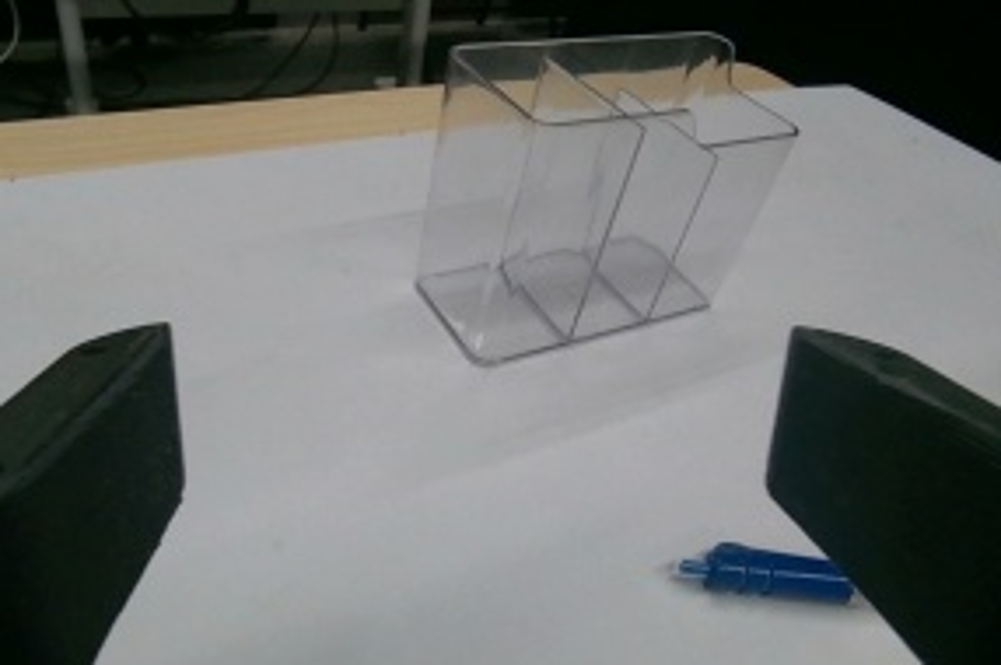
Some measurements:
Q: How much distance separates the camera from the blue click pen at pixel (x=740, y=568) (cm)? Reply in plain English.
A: Approximately 23.1 cm.
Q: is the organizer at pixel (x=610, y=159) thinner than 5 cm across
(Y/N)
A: N.
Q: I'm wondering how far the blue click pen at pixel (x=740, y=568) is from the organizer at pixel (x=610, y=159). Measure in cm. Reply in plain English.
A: ~13.6 cm
